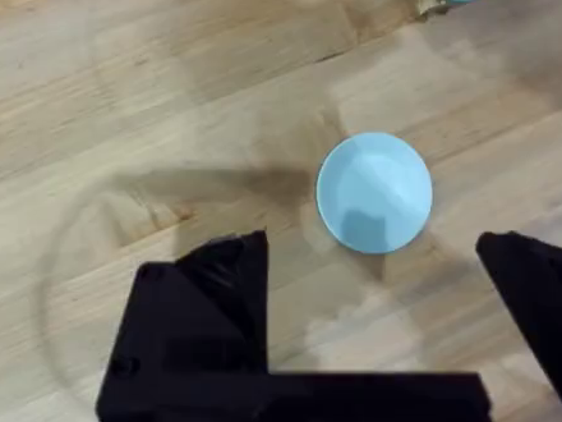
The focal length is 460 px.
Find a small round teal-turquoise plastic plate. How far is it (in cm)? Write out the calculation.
Position in the image: (376, 196)
Opposite edges: (374, 133), (374, 252)
Apparent size = 252 - 133 = 119 px
True size ~ 11.3 cm
Distance from the camera = focal length * true size / apparent size = 460 * 11.3 / 119 = 43.7 cm
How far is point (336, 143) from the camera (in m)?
0.444
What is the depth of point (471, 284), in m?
0.460
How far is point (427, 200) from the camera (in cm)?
44.8
